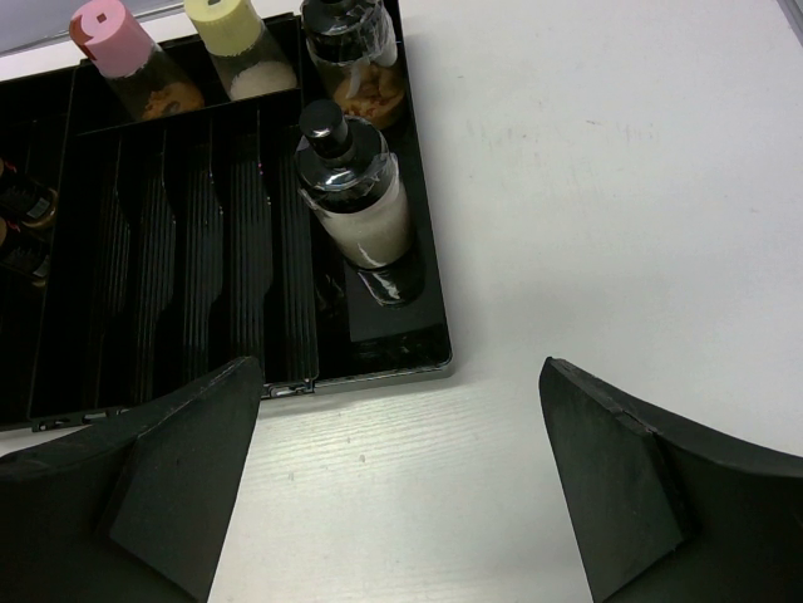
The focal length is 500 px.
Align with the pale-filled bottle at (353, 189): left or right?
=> left
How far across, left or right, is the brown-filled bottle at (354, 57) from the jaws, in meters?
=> left 0.032 m
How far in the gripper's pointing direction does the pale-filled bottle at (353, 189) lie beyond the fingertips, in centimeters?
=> 15.6 cm
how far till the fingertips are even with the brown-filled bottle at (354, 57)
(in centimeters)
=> 27.6 cm
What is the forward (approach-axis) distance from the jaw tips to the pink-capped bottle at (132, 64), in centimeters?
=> 30.9 cm
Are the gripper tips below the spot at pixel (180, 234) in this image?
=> yes
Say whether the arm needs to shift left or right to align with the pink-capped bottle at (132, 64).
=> left
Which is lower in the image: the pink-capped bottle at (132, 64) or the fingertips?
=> the fingertips
